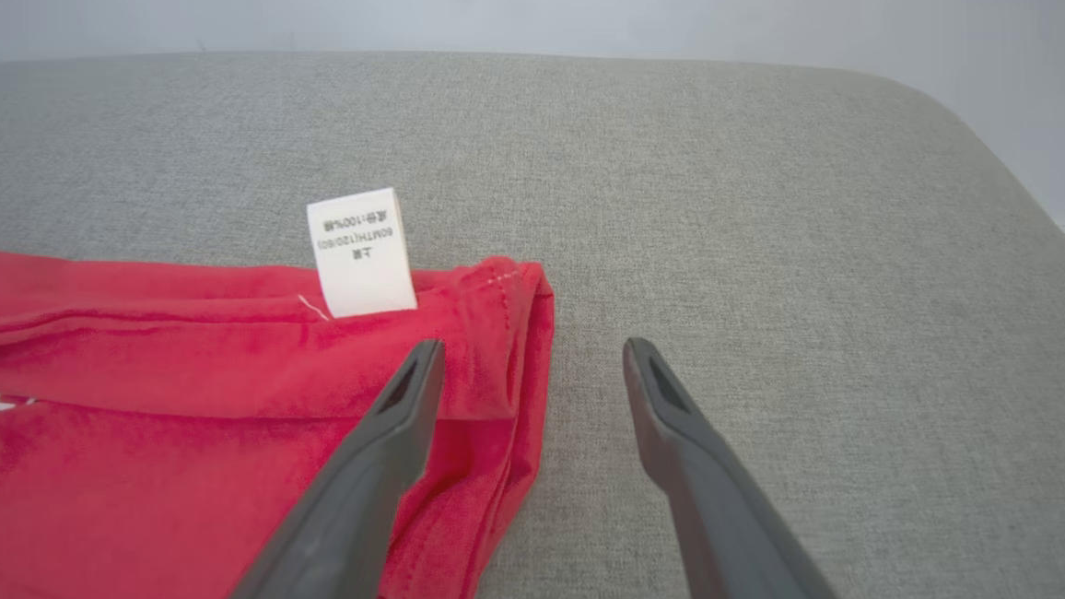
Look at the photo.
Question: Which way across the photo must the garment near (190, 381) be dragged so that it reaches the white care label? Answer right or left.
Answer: right

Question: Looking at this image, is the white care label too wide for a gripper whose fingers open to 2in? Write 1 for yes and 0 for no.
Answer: 0

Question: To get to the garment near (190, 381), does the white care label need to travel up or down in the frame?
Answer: down

